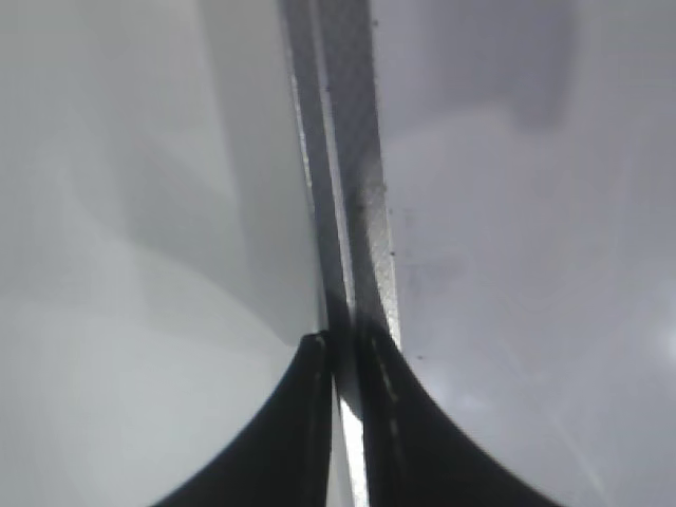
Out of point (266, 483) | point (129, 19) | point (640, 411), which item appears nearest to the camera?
point (266, 483)

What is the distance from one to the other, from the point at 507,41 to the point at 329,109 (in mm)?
43

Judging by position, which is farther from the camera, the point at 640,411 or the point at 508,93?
the point at 640,411

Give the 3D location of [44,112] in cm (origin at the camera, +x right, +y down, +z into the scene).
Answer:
(-6.3, -2.7, 11.3)

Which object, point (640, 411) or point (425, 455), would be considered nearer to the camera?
point (425, 455)

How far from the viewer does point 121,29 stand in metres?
0.108

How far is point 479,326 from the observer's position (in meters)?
0.145

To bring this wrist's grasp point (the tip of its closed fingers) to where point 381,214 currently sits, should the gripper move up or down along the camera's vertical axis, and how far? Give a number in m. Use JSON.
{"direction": "up", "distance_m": 0.041}

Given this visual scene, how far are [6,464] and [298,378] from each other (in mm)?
105

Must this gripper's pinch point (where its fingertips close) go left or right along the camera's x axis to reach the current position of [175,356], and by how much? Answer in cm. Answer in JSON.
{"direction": "left", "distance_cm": 4.5}

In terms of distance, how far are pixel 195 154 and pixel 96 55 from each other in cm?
2.8

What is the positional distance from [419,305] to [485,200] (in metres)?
0.033

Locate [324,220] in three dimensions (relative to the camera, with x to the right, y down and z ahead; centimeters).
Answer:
(-0.3, -0.4, 12.6)

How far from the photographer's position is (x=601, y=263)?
142mm

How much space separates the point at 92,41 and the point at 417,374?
4.53 inches

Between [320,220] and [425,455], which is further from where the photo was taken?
[320,220]

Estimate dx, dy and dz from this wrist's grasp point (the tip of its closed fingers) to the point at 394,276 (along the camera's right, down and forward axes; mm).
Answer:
(12, -25, 15)

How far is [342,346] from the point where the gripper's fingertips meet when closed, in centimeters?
1.6

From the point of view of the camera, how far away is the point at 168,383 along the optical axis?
13.9cm

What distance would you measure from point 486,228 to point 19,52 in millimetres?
113

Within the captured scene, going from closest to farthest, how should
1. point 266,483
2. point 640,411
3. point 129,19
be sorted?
point 266,483 → point 129,19 → point 640,411

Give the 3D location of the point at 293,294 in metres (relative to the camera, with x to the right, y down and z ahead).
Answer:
(-0.011, 0.015, 0.132)

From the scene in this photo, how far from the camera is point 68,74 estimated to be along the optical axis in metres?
0.110

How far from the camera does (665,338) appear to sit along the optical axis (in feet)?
0.506

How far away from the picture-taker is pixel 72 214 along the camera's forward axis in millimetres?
121

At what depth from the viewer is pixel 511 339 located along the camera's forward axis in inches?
5.82

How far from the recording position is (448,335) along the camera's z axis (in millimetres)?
144
